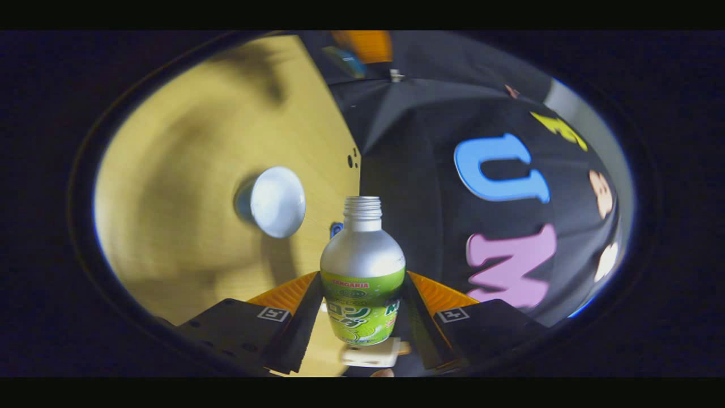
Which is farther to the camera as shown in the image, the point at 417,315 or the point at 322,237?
the point at 322,237

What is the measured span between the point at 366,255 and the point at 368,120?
55.8 centimetres

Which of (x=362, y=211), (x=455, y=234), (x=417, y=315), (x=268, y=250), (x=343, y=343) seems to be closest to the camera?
(x=417, y=315)

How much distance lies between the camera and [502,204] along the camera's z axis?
0.402 metres

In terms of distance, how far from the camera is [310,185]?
31.0 centimetres

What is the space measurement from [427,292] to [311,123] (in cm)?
35.7

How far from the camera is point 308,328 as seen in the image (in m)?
0.081

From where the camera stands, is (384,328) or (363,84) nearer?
(384,328)

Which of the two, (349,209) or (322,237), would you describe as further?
(322,237)

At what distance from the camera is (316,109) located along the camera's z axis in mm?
326

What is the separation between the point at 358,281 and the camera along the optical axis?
0.351 ft

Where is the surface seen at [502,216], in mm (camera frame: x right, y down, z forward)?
(385, 24, 395)

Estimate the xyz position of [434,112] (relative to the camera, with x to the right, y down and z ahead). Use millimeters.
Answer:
(216, -336, 455)

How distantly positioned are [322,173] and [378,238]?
0.276 metres

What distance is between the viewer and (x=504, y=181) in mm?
410

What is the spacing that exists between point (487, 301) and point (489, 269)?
0.427 m

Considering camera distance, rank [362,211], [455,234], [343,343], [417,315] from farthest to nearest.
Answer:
[455,234]
[343,343]
[362,211]
[417,315]

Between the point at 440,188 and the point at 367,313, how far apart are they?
0.479 metres

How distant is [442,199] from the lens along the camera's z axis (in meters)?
0.494

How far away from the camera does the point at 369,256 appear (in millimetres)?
111

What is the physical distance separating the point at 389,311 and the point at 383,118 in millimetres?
577

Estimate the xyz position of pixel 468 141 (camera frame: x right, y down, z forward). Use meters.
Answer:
(0.326, -0.237, 0.464)

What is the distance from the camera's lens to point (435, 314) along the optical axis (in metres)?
0.074
